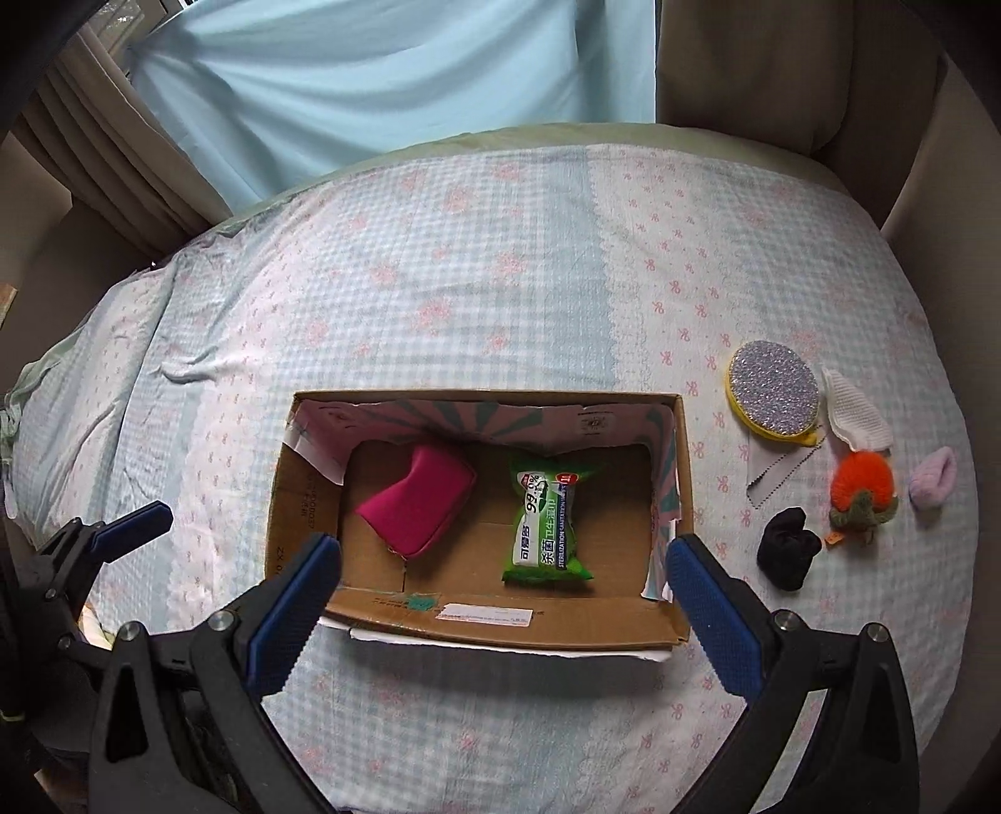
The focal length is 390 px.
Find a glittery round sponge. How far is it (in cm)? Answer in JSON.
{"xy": [774, 395], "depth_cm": 29.1}
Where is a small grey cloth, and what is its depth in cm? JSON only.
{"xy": [776, 473], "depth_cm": 28.6}
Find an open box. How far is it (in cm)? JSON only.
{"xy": [682, 501], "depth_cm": 22.0}
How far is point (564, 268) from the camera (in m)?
0.402
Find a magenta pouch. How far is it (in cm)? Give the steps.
Position in the image: (416, 508)
Edges: (382, 538), (461, 457)
Size in the image = sqrt((461 - 382)**2 + (538 - 457)**2) = 113 px
Physical size ~ 9.5 cm
Depth = focal length * physical size / size in the image = 390 * 9.5 / 113 = 32.8 cm
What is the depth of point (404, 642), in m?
0.220
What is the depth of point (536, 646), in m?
0.203
